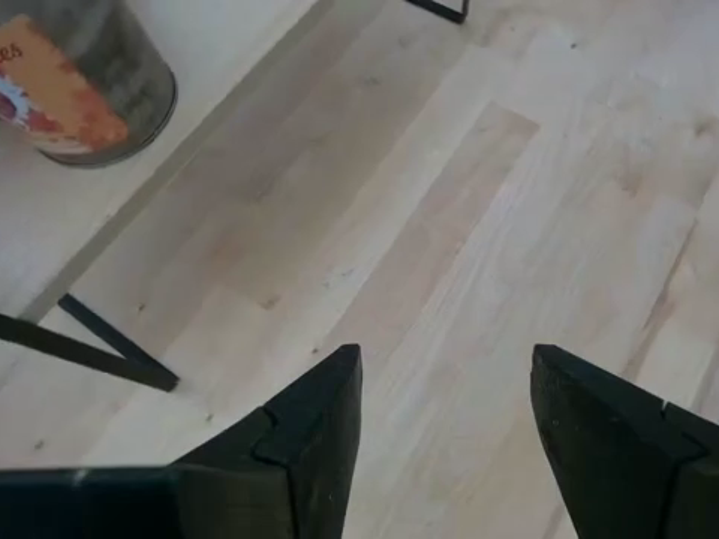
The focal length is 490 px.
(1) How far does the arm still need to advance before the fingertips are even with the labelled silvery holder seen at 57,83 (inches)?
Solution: 4.2 inches
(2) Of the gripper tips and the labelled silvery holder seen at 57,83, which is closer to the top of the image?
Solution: the labelled silvery holder seen at 57,83
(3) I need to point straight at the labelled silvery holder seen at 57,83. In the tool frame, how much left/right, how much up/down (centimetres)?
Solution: left: 14.4 centimetres / up: 6.2 centimetres
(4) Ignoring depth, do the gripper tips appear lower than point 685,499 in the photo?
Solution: no
